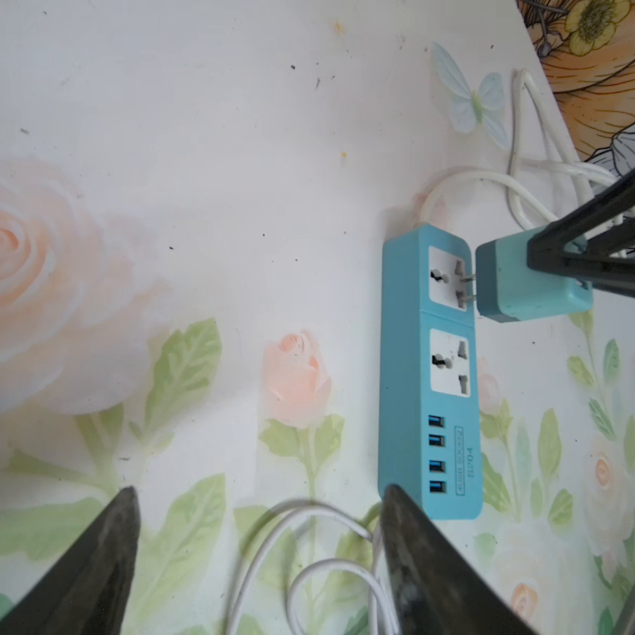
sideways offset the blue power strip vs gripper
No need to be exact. Should be 92 millimetres to the right.
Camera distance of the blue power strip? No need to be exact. Looks like 201 millimetres.
